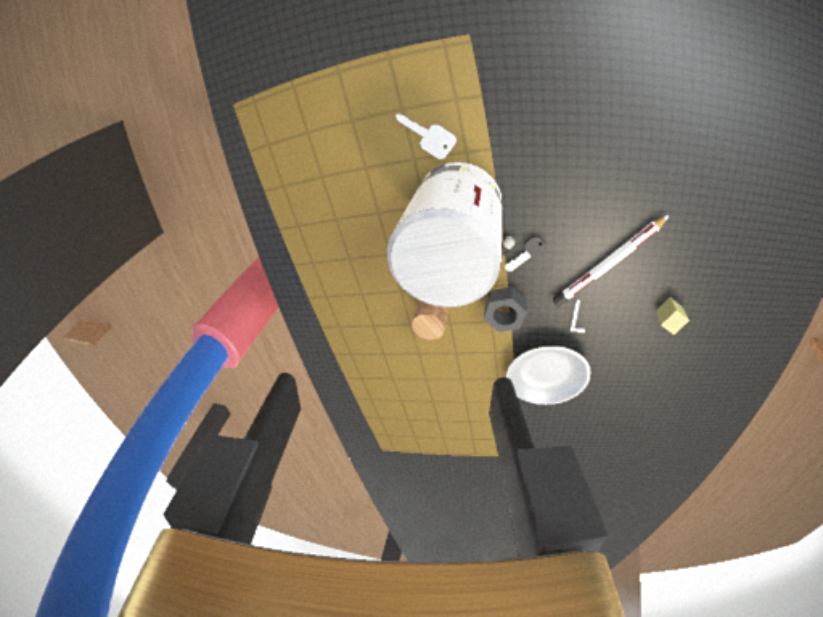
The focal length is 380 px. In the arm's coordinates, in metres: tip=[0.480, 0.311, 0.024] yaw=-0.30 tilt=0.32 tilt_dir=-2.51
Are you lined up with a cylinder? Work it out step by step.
Cylinder: at (429, 320)
Where the gripper would land: (436, 262)
Offset right in the picture ≈ -0.014 m
Offset up in the picture ≈ -0.110 m
Picture right, in the arm's axes = (cos(yaw), sin(yaw)) = (cos(-0.30), sin(-0.30)) = (0.955, -0.296)
Picture up, in the arm's axes = (-sin(yaw), cos(yaw)) = (0.296, 0.955)
Move = offset right * picture right + offset up * picture up = -0.014 * (0.955, -0.296) + (-0.110) * (0.296, 0.955) = (-0.046, -0.101) m
Goal = tip + move = (0.480, 0.311) + (-0.046, -0.101) = (0.434, 0.210) m
Distance to move = sqrt((-0.046)^2 + (-0.101)^2) = 0.111 m
Lined up (within 0.02 m)? 0.111 >= 0.02, so no
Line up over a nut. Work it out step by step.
Nut: at (500, 317)
Where the gripper would land: (436, 262)
Offset right in the picture ≈ 0.054 m
Offset up in the picture ≈ -0.118 m
Picture right, in the arm's axes = (cos(yaw), sin(yaw)) = (cos(-0.30), sin(-0.30)) = (0.955, -0.296)
Picture up, in the arm's axes = (-sin(yaw), cos(yaw)) = (0.296, 0.955)
Move = offset right * picture right + offset up * picture up = 0.054 * (0.955, -0.296) + (-0.118) * (0.296, 0.955) = (0.017, -0.129) m
Goal = tip + move = (0.480, 0.311) + (0.017, -0.129) = (0.497, 0.182) m
Distance to move = sqrt(0.017^2 + (-0.129)^2) = 0.130 m
Lined up before the move (within 0.02 m)? 0.130 >= 0.02, so no
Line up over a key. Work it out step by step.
Key: at (431, 137)
Where the gripper would land: (436, 262)
Offset right in the picture ≈ -0.023 m
Offset up in the picture ≈ 0.056 m
Picture right, in the arm's axes = (cos(yaw), sin(yaw)) = (cos(-0.30), sin(-0.30)) = (0.955, -0.296)
Picture up, in the arm's axes = (-sin(yaw), cos(yaw)) = (0.296, 0.955)
Move = offset right * picture right + offset up * picture up = -0.023 * (0.955, -0.296) + 0.056 * (0.296, 0.955) = (-0.005, 0.060) m
Goal = tip + move = (0.480, 0.311) + (-0.005, 0.060) = (0.475, 0.371) m
Distance to move = sqrt((-0.005)^2 + 0.060^2) = 0.060 m
Lined up before the move (within 0.02 m)? 0.060 >= 0.02, so no
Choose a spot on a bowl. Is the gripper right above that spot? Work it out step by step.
Bowl: at (548, 375)
Where the gripper would land: (436, 262)
Offset right in the picture ≈ 0.125 m
Offset up in the picture ≈ -0.199 m
Picture right, in the arm's axes = (cos(yaw), sin(yaw)) = (cos(-0.30), sin(-0.30)) = (0.955, -0.296)
Picture up, in the arm's axes = (-sin(yaw), cos(yaw)) = (0.296, 0.955)
Move = offset right * picture right + offset up * picture up = 0.125 * (0.955, -0.296) + (-0.199) * (0.296, 0.955) = (0.060, -0.227) m
Goal = tip + move = (0.480, 0.311) + (0.060, -0.227) = (0.540, 0.084) m
Distance to move = sqrt(0.060^2 + (-0.227)^2) = 0.235 m
Lined up (within 0.02 m)? 0.235 >= 0.02, so no
